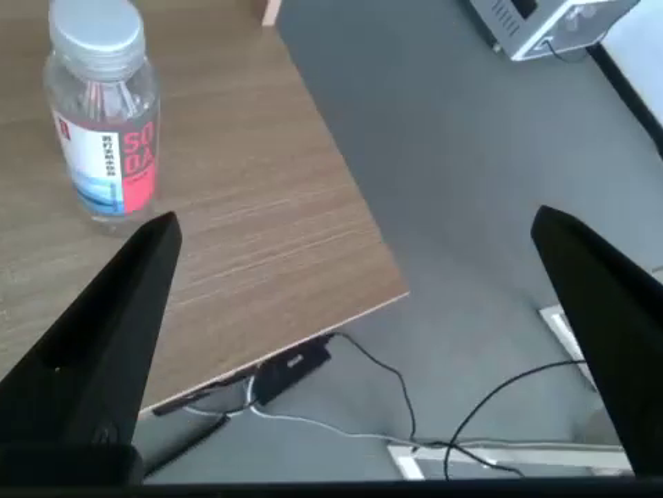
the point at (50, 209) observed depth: 34.7 centimeters
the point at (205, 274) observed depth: 37.9 centimeters
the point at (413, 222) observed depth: 149.1 centimeters
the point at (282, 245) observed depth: 41.8 centimeters
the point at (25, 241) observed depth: 33.2 centimeters
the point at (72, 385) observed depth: 7.0 centimeters
